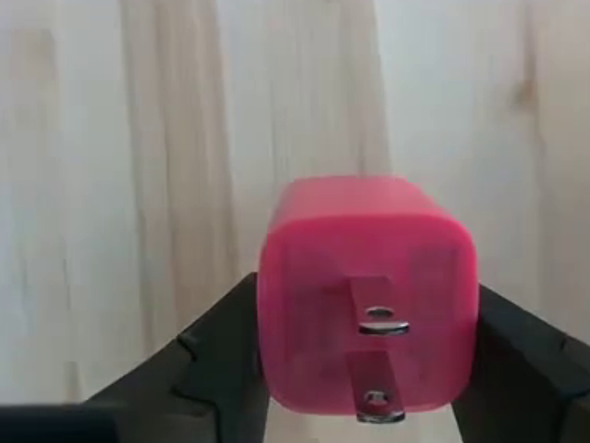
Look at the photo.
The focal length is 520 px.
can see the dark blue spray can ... no
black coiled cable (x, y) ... can't see any black coiled cable
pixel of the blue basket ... not visible
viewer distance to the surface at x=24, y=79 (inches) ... 6
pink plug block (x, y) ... x=365, y=315
